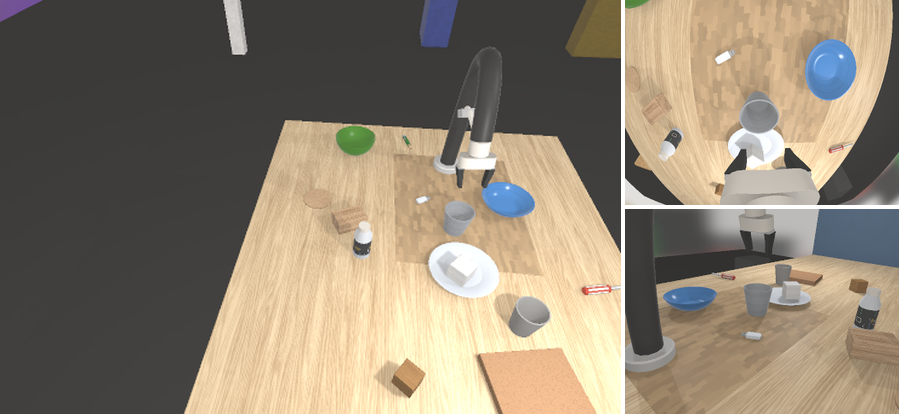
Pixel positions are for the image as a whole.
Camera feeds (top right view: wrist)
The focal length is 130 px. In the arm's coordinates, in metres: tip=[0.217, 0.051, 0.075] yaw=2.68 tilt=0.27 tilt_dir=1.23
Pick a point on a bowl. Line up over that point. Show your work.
Bowl: at (830, 69)
Going straight down, the gripper lands at: (759, 103)
Gap right in the image ~ 0.181 m
Gap up in the image ~ 0.098 m
Image right, in the arm's axes = (cos(yaw), sin(yaw)) = (cos(2.68), sin(2.68)) = (-0.895, 0.445)
Image up, in the arm's axes = (-sin(yaw), cos(yaw)) = (-0.445, -0.895)
Move = gap right * image right + gap up * image up = 0.181 * (-0.895, 0.445) + 0.098 * (-0.445, -0.895) = (-0.206, -0.007) m
New position = tip + move = (0.217, 0.051) + (-0.206, -0.007) = (0.011, 0.044) m
Distance to move = sqrt((-0.206)**2 + (-0.007)**2) = 0.206 m
Lined up to begin with (within 0.02 m)? 0.206 >= 0.02, so no
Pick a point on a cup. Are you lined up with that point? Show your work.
Cup: at (759, 114)
Going straight down, the gripper lands at: (759, 103)
Gap right in the image ~ -0.002 m
Gap up in the image ~ -0.025 m
Image right, in the arm's axes = (cos(yaw), sin(yaw)) = (cos(2.68), sin(2.68)) = (-0.895, 0.445)
Image up, in the arm's axes = (-sin(yaw), cos(yaw)) = (-0.445, -0.895)
Move = gap right * image right + gap up * image up = -0.002 * (-0.895, 0.445) + (-0.025) * (-0.445, -0.895) = (0.013, 0.021) m
New position = tip + move = (0.217, 0.051) + (0.013, 0.021) = (0.230, 0.072) m
Distance to move = sqrt(0.013**2 + 0.021**2) = 0.025 m
Lined up (within 0.02 m)? 0.025 >= 0.02, so no
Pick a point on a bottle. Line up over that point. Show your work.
Bottle: at (670, 143)
Going straight down, the gripper lands at: (759, 103)
Gap right in the image ~ -0.260 m
Gap up in the image ~ -0.079 m
Image right, in the arm's axes = (cos(yaw), sin(yaw)) = (cos(2.68), sin(2.68)) = (-0.895, 0.445)
Image up, in the arm's axes = (-sin(yaw), cos(yaw)) = (-0.445, -0.895)
Move = gap right * image right + gap up * image up = -0.260 * (-0.895, 0.445) + (-0.079) * (-0.445, -0.895) = (0.268, -0.045) m
New position = tip + move = (0.217, 0.051) + (0.268, -0.045) = (0.485, 0.006) m
Distance to move = sqrt(0.268**2 + (-0.045)**2) = 0.272 m
Lined up to begin with (within 0.02 m)? 0.272 >= 0.02, so no
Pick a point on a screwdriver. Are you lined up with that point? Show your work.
Screwdriver: at (838, 148)
Going straight down, the gripper lands at: (759, 103)
Gap right in the image ~ 0.309 m
Gap up in the image ~ -0.187 m
Image right, in the arm's axes = (cos(yaw), sin(yaw)) = (cos(2.68), sin(2.68)) = (-0.895, 0.445)
Image up, in the arm's axes = (-sin(yaw), cos(yaw)) = (-0.445, -0.895)
Move = gap right * image right + gap up * image up = 0.309 * (-0.895, 0.445) + (-0.187) * (-0.445, -0.895) = (-0.193, 0.305) m
New position = tip + move = (0.217, 0.051) + (-0.193, 0.305) = (0.024, 0.356) m
Distance to move = sqrt((-0.193)**2 + 0.305**2) = 0.361 m
Lined up (within 0.02 m)? 0.361 >= 0.02, so no
